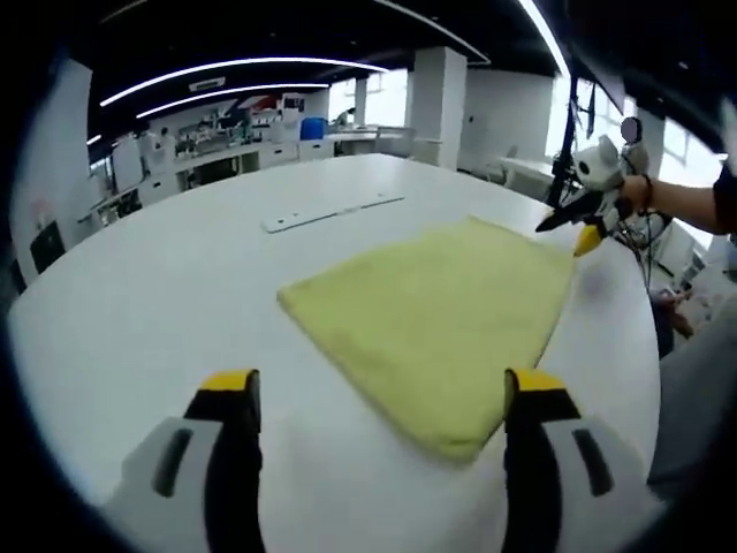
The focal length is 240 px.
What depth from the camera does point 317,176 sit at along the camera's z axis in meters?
0.675

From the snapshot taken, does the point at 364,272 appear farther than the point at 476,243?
No

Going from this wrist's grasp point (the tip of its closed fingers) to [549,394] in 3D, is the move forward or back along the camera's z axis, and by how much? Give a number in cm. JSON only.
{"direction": "back", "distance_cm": 5.2}

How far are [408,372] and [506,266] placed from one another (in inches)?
8.54

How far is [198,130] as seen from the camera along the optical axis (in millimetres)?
3740

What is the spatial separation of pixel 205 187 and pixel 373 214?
2.220 ft

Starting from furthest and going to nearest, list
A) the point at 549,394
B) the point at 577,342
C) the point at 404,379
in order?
the point at 577,342 > the point at 404,379 > the point at 549,394

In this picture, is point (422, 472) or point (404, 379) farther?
point (404, 379)

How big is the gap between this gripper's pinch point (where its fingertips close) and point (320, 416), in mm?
60

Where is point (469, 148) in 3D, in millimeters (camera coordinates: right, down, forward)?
(1785, -2507, 4178)

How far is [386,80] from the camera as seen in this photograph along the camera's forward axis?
434.3cm

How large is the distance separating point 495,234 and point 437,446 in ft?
1.176

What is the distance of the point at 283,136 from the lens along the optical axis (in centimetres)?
194.3

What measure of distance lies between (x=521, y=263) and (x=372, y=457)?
31.4 centimetres

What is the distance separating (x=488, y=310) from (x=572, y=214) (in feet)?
0.837

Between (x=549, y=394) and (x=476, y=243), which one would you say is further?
(x=476, y=243)

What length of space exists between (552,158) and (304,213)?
462.2cm

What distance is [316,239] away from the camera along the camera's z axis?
0.348 meters

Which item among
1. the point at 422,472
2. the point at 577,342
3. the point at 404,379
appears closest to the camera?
the point at 422,472

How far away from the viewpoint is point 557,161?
0.688 meters

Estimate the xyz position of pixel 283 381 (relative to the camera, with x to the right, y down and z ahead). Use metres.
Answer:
(-0.071, 0.080, 0.159)

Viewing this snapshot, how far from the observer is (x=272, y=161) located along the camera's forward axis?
6.289 ft

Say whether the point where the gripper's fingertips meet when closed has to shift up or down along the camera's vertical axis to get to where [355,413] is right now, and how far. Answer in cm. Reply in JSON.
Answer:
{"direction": "down", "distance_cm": 4.3}

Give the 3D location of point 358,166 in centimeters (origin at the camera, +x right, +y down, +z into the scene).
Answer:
(-7.5, -37.9, 80.2)

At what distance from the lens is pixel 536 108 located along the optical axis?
2.917 m

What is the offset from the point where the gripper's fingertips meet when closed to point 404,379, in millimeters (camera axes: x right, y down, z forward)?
(21, 27, 42)

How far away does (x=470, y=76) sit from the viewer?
3.396 metres
